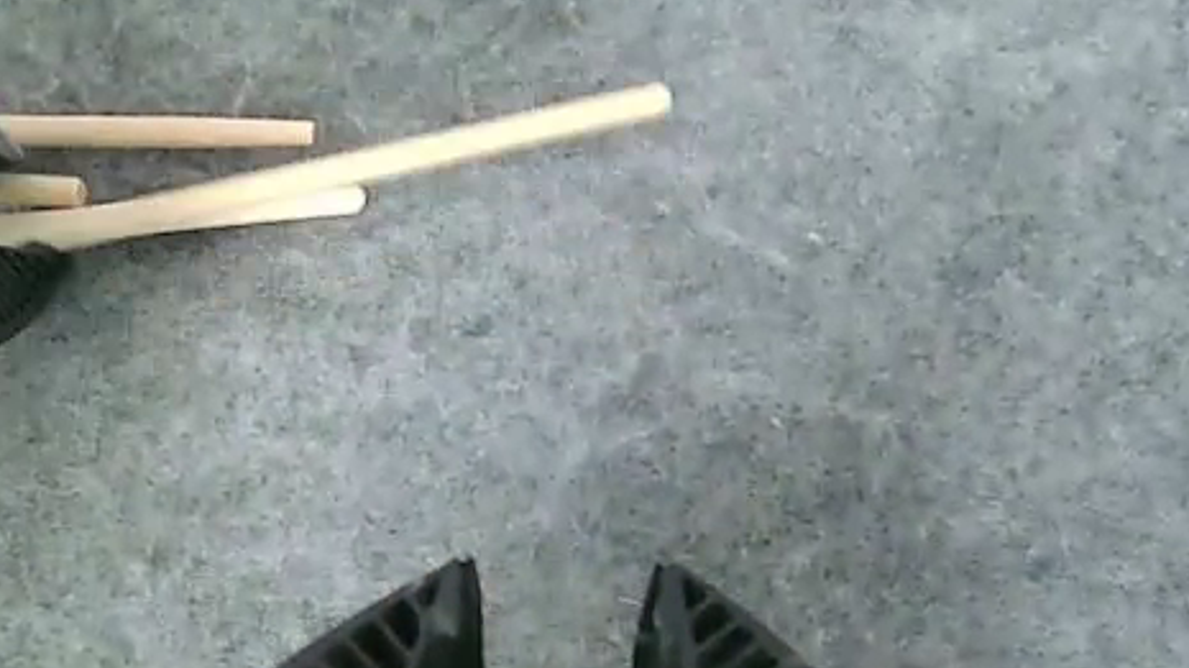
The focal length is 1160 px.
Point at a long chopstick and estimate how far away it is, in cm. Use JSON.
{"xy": [620, 111], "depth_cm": 21.6}
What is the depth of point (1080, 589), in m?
0.189
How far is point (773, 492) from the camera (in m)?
0.195
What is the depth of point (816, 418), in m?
0.199
